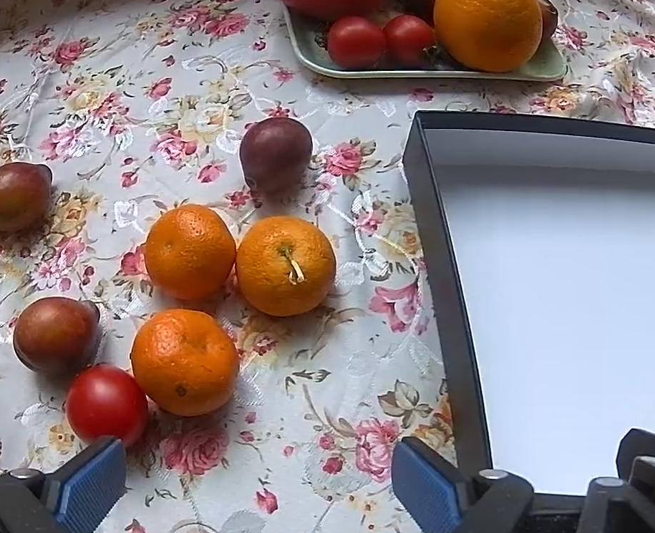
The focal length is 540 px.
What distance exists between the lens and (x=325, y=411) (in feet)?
0.71

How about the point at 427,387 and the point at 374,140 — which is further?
the point at 374,140

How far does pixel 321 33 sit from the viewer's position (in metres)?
0.32

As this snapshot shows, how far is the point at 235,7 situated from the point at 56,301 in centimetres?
23.6

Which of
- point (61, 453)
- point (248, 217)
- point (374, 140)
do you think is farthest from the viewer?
point (374, 140)

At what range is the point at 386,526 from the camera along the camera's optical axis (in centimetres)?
19.7

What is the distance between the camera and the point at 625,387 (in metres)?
0.23

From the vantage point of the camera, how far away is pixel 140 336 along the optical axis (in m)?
0.19

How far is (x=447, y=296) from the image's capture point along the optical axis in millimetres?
217

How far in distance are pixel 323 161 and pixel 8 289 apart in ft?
0.56

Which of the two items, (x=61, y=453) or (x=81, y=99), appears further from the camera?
(x=81, y=99)

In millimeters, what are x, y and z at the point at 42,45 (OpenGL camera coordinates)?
(-187, 157, -305)

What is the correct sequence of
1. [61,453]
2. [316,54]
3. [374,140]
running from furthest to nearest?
[316,54] > [374,140] > [61,453]

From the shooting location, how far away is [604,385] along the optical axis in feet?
0.76

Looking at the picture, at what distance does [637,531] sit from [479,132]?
20.9 centimetres

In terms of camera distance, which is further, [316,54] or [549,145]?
[316,54]

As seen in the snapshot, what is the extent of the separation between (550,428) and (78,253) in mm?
236

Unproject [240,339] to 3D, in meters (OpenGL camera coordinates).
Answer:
(-0.037, -0.031, -0.226)

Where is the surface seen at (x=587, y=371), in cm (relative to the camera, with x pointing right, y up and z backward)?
(12.6, -4.7, -23.2)

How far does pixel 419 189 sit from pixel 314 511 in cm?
14.9

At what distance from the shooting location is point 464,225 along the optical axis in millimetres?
259

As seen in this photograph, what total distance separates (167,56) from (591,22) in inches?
13.04

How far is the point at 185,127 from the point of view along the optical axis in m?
0.28
